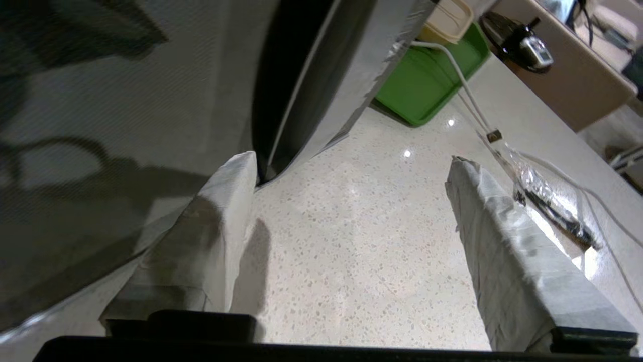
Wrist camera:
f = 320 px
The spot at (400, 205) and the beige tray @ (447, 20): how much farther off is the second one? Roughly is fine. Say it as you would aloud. one hundred ninety-two millimetres
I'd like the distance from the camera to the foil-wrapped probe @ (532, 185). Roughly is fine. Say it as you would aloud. four hundred eighty-nine millimetres
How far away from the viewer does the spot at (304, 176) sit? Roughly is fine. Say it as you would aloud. three hundred eighteen millimetres
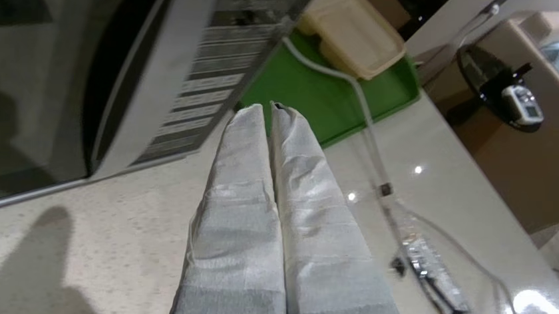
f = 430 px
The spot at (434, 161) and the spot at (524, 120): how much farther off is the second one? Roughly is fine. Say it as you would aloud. seven hundred ninety millimetres
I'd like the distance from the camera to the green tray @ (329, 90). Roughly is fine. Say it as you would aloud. six hundred thirty-five millimetres
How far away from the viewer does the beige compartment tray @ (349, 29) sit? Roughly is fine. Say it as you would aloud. six hundred sixty-five millimetres
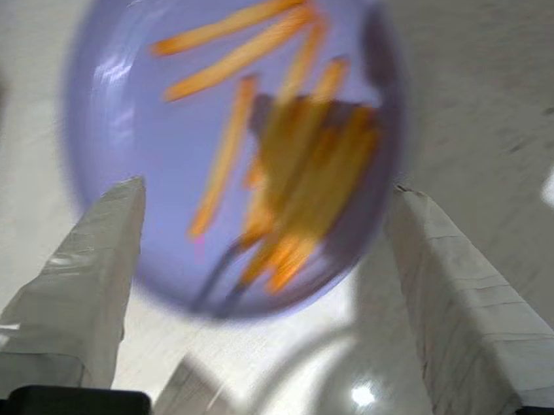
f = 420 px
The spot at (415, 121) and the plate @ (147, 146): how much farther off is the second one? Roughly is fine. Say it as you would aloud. thirty-six millimetres
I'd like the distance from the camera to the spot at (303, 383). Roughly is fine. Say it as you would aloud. two hundred twenty millimetres
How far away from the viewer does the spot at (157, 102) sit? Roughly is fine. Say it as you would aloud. two hundred twenty-five millimetres
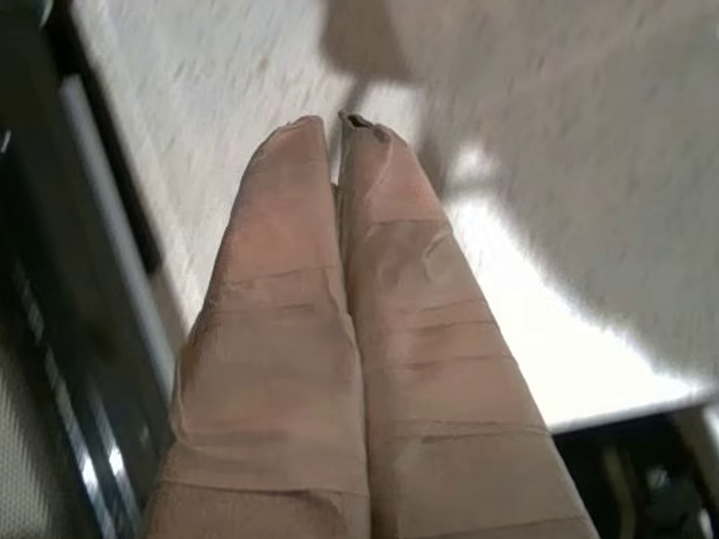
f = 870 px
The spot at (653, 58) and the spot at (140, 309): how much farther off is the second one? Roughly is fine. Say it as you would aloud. eighty-four millimetres
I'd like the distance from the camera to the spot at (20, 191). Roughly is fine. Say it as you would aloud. three hundred forty-one millimetres
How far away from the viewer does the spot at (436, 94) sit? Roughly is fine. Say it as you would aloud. two hundred eighty millimetres
